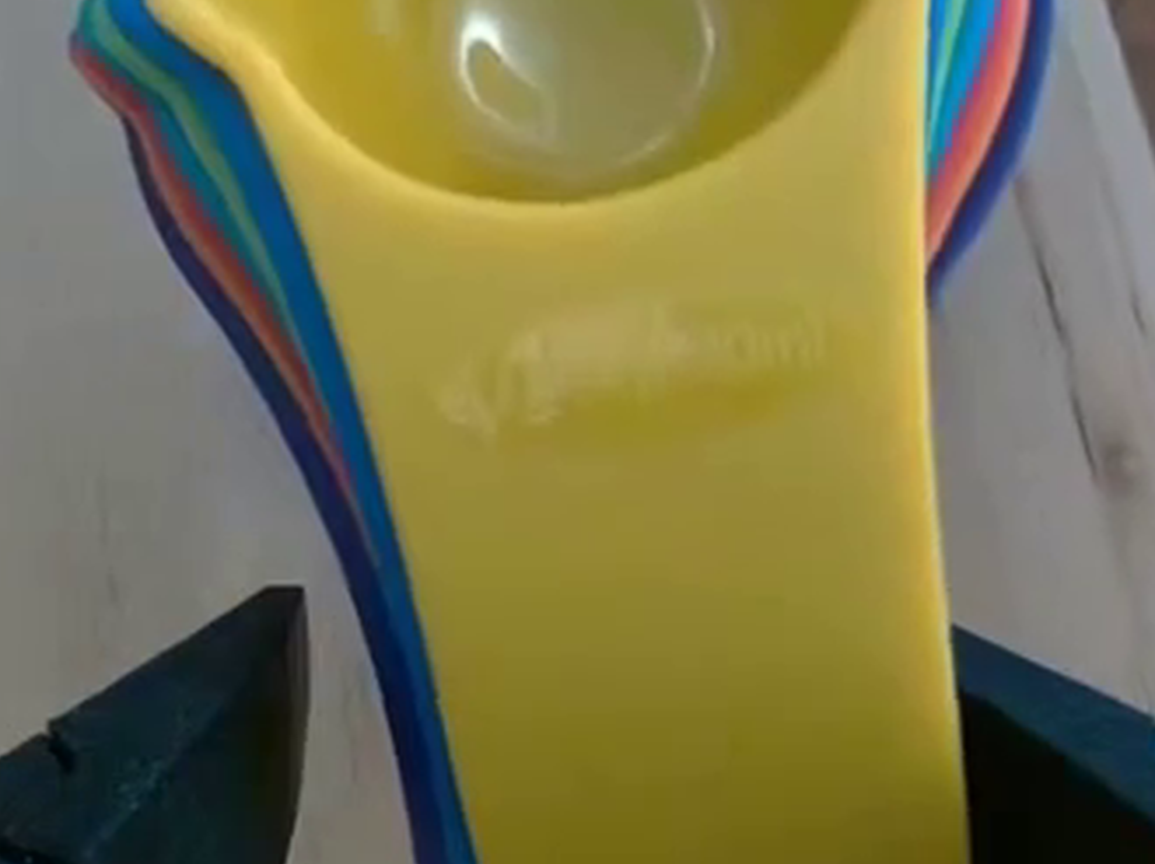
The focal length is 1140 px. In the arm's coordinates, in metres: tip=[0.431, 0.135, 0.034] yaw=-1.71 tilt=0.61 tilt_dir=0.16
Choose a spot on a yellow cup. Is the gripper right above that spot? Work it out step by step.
Yellow cup: pixel (554, 15)
Spot straight below the gripper: (576, 631)
Error right in the picture ≈ 0.003 m
Error up in the picture ≈ 0.043 m
Picture right, in the arm's axes = (cos(yaw), sin(yaw)) = (cos(-1.71), sin(-1.71)) = (-0.139, -0.990)
Picture up, in the arm's axes = (-sin(yaw), cos(yaw)) = (0.990, -0.139)
Move = error right · picture right + error up · picture up = 0.003 · (-0.139, -0.990) + 0.043 · (0.990, -0.139) = (0.042, -0.009) m
Goal = tip + move = (0.431, 0.135) + (0.042, -0.009) = (0.473, 0.126) m
Length of the move = √(0.042² + (-0.009)²) = 0.043 m
Lined up (within 0.02 m)? 0.043 ≥ 0.02, so no
